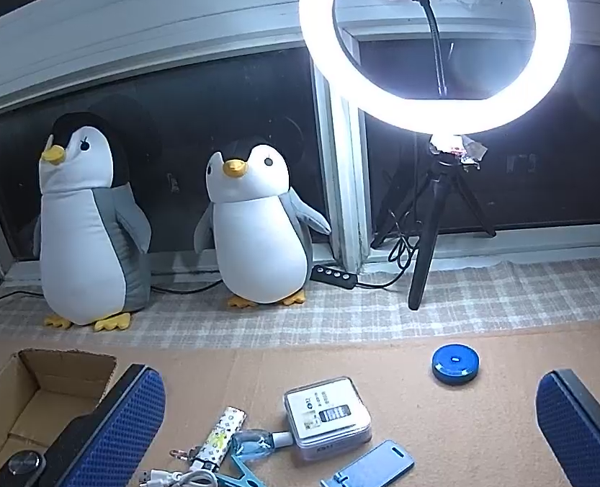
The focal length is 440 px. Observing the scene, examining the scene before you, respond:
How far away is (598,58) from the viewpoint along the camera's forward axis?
1.595ft

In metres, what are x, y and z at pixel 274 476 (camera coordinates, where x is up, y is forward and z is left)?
(-0.206, 0.357, 0.027)

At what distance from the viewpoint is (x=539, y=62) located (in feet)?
1.139

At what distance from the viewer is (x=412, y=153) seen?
567 mm

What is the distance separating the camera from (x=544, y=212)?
615 mm

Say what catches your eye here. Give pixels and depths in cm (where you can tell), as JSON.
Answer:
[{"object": "teal clip", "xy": [243, 483], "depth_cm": 33.8}, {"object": "box", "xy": [65, 358], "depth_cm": 44.5}, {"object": "cable", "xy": [177, 483]}, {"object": "stick", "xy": [220, 438], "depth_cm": 38.8}, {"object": "disc", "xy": [455, 364], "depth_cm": 42.6}, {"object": "tripod", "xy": [433, 15]}]

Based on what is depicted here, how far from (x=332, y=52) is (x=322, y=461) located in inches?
15.53

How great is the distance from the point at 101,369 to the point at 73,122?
1.103 feet

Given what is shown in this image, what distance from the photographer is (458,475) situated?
0.325 m

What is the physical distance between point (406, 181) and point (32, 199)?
650mm

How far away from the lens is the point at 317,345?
50.2 cm

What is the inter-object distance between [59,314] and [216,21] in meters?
0.466

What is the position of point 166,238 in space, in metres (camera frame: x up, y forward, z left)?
(0.009, 0.712, 0.220)

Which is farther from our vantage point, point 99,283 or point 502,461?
point 99,283

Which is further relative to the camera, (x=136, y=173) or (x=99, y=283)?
(x=136, y=173)

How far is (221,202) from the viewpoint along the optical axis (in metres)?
0.546

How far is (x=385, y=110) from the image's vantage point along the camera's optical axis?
46.3 centimetres

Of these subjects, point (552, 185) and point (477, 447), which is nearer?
point (477, 447)
